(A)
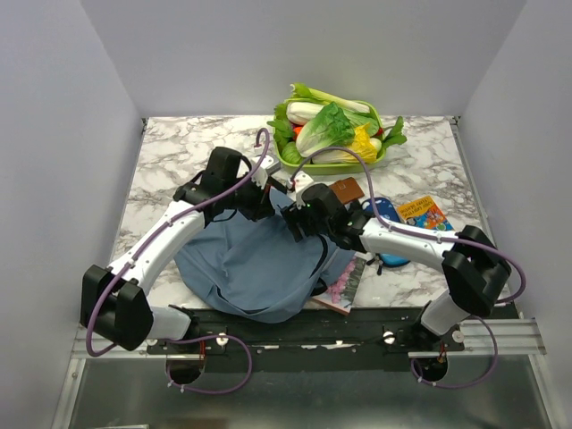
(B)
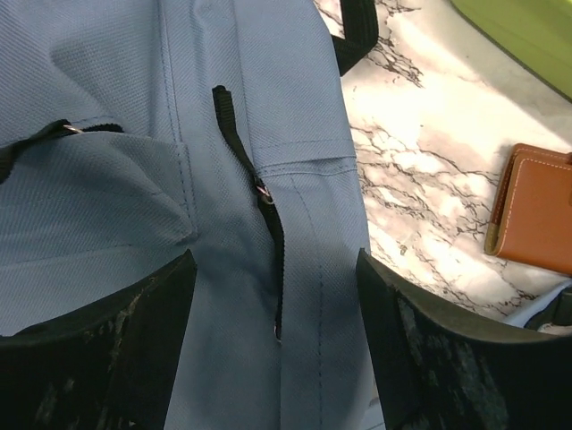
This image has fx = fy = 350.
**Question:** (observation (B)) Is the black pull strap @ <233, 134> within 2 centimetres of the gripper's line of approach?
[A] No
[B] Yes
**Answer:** [A] No

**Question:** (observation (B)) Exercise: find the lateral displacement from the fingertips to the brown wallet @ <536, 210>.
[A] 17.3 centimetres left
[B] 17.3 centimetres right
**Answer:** [B] 17.3 centimetres right

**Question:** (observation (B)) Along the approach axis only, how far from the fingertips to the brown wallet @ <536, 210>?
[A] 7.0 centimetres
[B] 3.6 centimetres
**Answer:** [A] 7.0 centimetres

